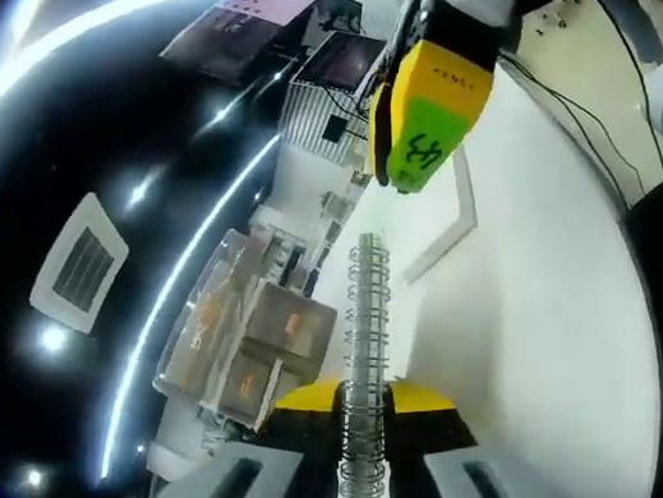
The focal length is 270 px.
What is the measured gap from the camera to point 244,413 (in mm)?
319

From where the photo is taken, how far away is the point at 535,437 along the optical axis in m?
0.055

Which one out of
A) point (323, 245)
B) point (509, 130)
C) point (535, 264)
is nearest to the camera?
point (535, 264)

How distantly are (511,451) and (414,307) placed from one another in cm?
14.2

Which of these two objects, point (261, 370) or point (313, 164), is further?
point (313, 164)

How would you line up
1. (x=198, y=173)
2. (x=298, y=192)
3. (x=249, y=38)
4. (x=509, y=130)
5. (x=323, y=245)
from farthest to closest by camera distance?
1. (x=298, y=192)
2. (x=323, y=245)
3. (x=198, y=173)
4. (x=249, y=38)
5. (x=509, y=130)

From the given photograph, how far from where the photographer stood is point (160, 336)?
12.230ft

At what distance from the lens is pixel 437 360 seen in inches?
5.43

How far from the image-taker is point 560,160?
9.3 centimetres

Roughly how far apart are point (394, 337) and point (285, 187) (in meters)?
5.900

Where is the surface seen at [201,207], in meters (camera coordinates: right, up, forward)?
(-2.005, 0.630, 3.751)

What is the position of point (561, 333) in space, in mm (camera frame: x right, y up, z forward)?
(81, -31, 67)

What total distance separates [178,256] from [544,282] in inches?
166.62

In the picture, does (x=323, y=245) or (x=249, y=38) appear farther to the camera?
(x=323, y=245)

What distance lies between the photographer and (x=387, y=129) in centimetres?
10.7

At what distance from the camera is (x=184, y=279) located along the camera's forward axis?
4.107m

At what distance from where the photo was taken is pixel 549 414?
0.179 feet

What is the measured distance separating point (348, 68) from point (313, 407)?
93.4cm

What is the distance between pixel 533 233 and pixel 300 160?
219.65 inches

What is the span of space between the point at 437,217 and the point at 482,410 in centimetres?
14.2

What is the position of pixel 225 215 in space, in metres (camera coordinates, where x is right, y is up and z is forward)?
(-1.999, 0.631, 4.763)

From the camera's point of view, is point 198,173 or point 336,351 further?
point 198,173

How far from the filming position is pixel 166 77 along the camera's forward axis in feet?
6.201
